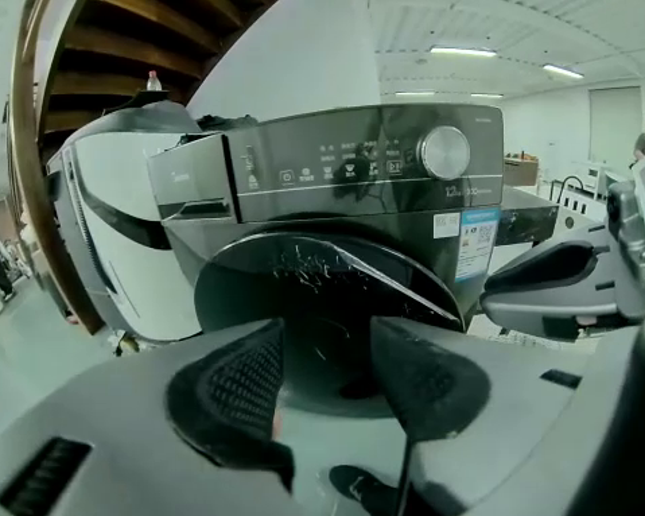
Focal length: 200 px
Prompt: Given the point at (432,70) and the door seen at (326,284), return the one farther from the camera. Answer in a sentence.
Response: In terms of distance to the camera, between the point at (432,70) and the door seen at (326,284) the larger belongs to the point at (432,70).

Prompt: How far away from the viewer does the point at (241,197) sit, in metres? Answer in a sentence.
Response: The point at (241,197) has a depth from the camera of 0.286m.

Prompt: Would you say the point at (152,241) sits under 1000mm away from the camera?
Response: Yes.

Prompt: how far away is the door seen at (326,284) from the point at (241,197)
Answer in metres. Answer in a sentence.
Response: Measured in 3D, the distance from the point at (241,197) to the door seen at (326,284) is 0.179m.

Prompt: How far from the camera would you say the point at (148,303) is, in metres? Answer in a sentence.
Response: The range from the camera to the point at (148,303) is 0.624m.

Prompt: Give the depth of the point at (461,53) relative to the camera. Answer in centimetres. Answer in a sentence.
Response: The range from the camera to the point at (461,53) is 202.8cm.

